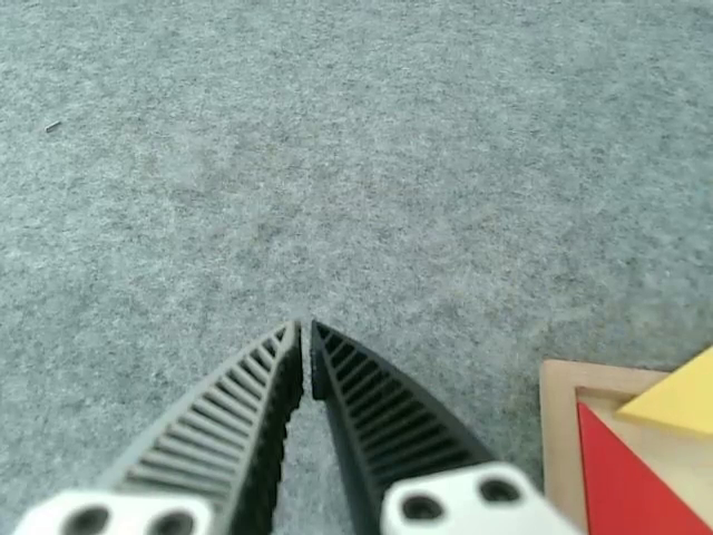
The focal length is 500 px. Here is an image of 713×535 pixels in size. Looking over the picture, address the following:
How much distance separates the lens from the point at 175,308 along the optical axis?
209 millimetres

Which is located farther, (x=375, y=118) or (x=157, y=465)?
(x=375, y=118)

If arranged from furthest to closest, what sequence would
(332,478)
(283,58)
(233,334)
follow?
(283,58) → (233,334) → (332,478)

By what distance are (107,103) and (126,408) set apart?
0.592ft

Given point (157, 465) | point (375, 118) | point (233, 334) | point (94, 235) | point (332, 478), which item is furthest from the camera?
point (375, 118)

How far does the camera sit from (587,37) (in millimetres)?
303

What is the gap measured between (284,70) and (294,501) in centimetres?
23.1

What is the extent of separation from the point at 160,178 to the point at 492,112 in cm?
17.5

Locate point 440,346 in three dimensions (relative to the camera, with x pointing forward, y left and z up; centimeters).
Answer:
(19.7, -3.3, -3.0)

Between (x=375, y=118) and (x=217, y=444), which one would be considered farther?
(x=375, y=118)

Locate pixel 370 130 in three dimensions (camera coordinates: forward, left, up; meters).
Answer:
(0.263, -0.008, 0.073)

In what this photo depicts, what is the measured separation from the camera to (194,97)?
0.282 meters

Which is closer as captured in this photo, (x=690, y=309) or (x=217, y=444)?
(x=217, y=444)

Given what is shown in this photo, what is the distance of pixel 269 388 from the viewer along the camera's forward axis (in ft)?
0.335

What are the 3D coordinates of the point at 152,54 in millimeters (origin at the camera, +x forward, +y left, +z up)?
(306, 124, 131)

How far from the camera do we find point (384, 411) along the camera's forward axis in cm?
9.6

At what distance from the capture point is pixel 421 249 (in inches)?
8.73

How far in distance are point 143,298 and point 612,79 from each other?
0.269 meters

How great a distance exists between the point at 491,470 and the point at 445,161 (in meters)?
0.196

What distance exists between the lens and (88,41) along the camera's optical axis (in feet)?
1.035

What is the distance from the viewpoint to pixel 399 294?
0.210 metres

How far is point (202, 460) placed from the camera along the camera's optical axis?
0.083 meters

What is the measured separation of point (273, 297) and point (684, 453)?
6.26 inches
